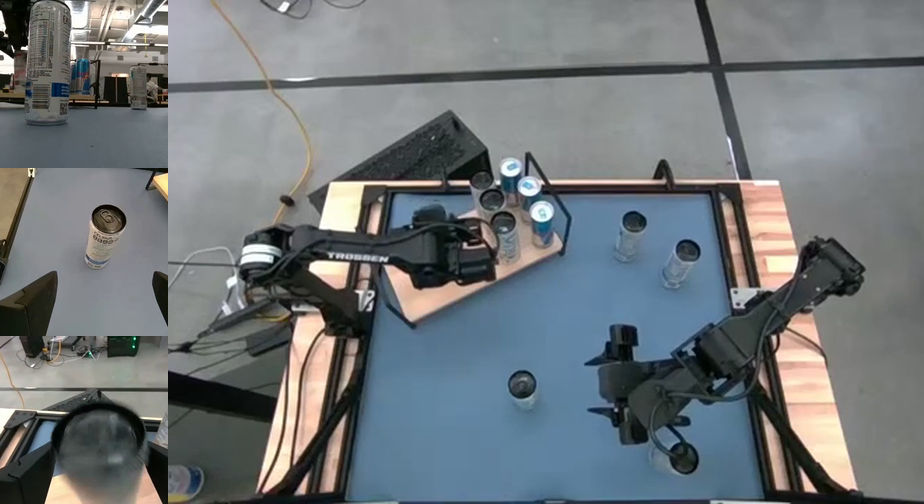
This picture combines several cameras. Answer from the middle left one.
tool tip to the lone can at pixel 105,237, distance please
12.8 centimeters
